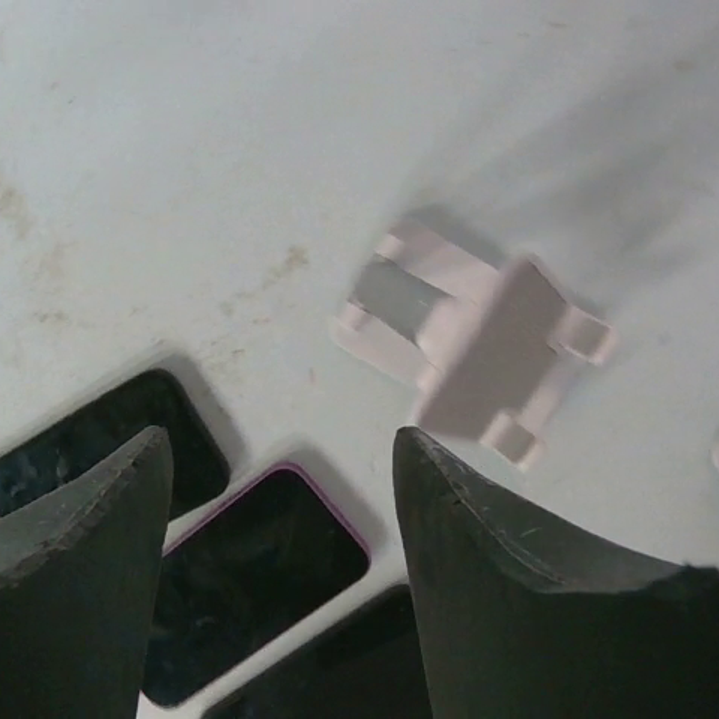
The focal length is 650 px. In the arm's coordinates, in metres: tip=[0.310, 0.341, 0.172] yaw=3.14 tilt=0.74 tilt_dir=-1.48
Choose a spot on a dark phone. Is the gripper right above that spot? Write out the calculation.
Dark phone: at (265, 562)
Going straight down, the gripper lands at: (312, 348)
Error right in the picture ≈ -0.024 m
Error up in the picture ≈ -0.107 m
Picture right, in the arm's axes = (cos(yaw), sin(yaw)) = (cos(3.14), sin(3.14)) = (-1.000, 0.002)
Picture up, in the arm's axes = (-sin(yaw), cos(yaw)) = (-0.002, -1.000)
Move = error right × picture right + error up × picture up = -0.024 × (-1.000, 0.002) + (-0.107) × (-0.002, -1.000) = (0.024, 0.107) m
Goal = tip + move = (0.310, 0.341) + (0.024, 0.107) = (0.334, 0.448) m
Length of the move = √(0.024² + 0.107²) = 0.110 m
Lined up (within 0.02 m)? 0.110 ≥ 0.02, so no
